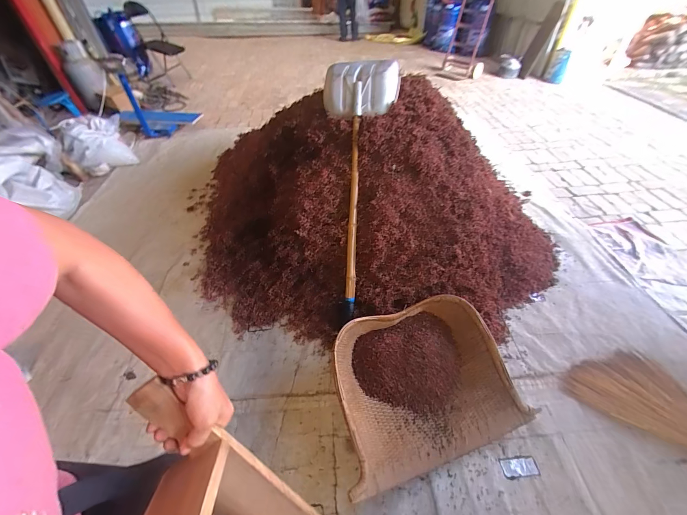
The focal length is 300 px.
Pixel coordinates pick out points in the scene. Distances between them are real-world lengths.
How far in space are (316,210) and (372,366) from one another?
2.337ft

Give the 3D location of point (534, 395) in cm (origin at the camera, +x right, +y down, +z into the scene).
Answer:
(73.9, 53.5, 115.0)

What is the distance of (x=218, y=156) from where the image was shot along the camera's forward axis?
236.1cm

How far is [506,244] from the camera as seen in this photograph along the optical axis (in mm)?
1437

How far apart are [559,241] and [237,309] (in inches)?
69.36

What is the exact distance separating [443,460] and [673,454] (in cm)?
75.5

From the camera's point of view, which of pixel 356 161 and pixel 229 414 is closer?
pixel 229 414

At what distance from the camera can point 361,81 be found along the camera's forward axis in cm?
127.0

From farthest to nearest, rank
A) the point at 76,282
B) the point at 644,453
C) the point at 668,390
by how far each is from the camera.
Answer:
the point at 668,390 → the point at 644,453 → the point at 76,282

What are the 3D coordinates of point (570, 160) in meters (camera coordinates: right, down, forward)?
(1.644, -0.707, 2.153)

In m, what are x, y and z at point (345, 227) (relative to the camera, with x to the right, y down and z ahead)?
(0.011, -0.136, 1.347)

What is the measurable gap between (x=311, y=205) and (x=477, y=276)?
2.739 feet

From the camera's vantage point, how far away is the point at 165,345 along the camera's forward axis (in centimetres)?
36.4

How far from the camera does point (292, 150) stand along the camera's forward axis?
146.5cm

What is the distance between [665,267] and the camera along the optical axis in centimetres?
147.6

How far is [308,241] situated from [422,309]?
59.6 centimetres

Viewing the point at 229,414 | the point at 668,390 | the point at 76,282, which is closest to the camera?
the point at 76,282

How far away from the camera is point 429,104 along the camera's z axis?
4.323 feet

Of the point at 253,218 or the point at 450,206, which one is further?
the point at 253,218

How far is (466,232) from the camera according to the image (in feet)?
4.459

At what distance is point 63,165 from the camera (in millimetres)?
2073

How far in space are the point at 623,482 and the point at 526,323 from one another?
1.905 ft
